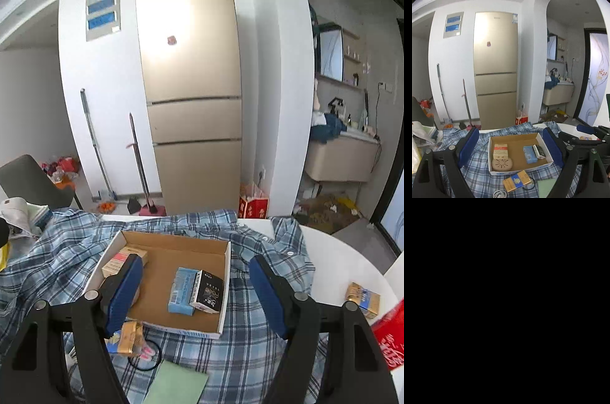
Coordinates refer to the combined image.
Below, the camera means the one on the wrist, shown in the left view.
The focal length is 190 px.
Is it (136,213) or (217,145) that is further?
(136,213)

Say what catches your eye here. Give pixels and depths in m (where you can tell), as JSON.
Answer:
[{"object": "white round table", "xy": [347, 257], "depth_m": 0.344}, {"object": "cardboard tray", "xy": [227, 264], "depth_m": 0.325}, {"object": "gold packet", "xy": [364, 298]}, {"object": "rumpled blue plaid shirt", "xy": [64, 248], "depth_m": 0.372}]

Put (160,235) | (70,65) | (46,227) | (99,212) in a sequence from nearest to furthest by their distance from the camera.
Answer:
(160,235), (46,227), (70,65), (99,212)

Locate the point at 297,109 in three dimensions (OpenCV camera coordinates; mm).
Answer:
(610, -586, 997)

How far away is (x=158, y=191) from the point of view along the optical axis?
6.099ft

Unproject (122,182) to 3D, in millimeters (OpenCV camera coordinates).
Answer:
(-794, -201, 1789)

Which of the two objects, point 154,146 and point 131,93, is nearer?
point 154,146

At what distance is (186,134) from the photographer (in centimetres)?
104.1

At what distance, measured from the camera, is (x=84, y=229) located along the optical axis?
1.470ft

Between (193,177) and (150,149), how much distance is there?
64.0 centimetres

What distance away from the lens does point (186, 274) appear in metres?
0.32

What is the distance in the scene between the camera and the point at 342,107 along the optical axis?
1.20 m

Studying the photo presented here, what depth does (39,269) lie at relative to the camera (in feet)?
1.01

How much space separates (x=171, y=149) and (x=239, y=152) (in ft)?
1.32

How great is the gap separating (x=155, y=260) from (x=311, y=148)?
1.33 meters

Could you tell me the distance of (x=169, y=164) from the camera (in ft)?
3.76

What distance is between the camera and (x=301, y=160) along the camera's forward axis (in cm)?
120.2

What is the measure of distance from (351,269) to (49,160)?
360.3 centimetres
